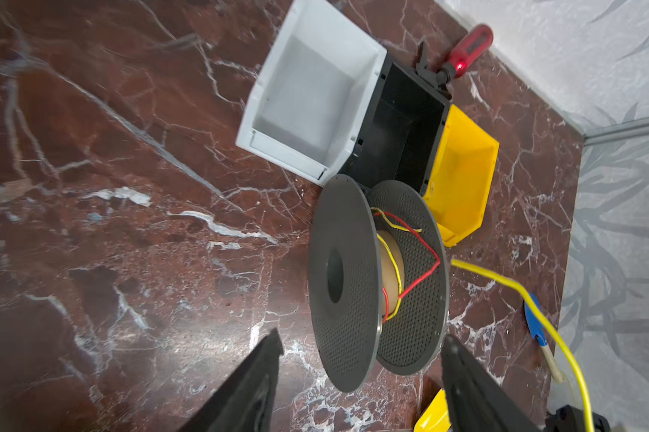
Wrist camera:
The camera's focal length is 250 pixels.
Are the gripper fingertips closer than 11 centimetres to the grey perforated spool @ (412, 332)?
no

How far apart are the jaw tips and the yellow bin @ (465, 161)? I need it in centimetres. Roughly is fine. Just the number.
45

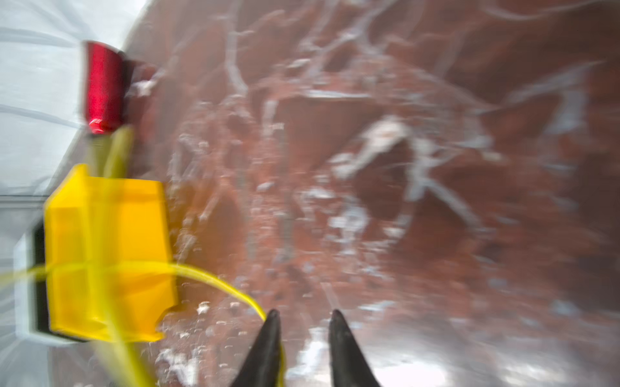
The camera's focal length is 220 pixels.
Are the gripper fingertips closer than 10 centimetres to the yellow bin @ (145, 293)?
no

